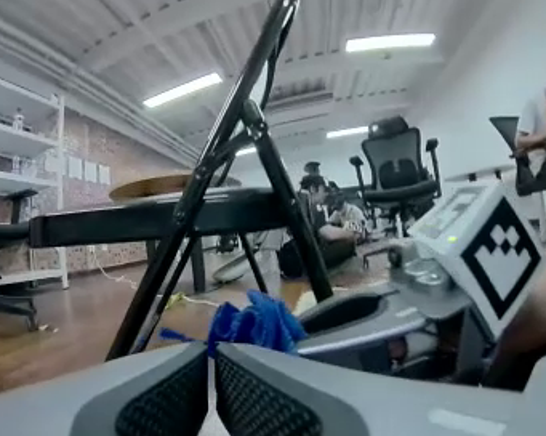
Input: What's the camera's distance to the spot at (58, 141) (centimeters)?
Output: 170.5 cm.
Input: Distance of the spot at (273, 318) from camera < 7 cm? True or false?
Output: False
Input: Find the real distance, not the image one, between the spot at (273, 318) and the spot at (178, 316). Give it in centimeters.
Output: Best guess: 101.9 cm.
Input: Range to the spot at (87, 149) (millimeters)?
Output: That's 2747 mm.
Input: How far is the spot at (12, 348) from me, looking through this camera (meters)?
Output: Looks like 0.478 m.
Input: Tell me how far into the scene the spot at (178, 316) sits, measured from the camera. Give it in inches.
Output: 39.4 in or so.
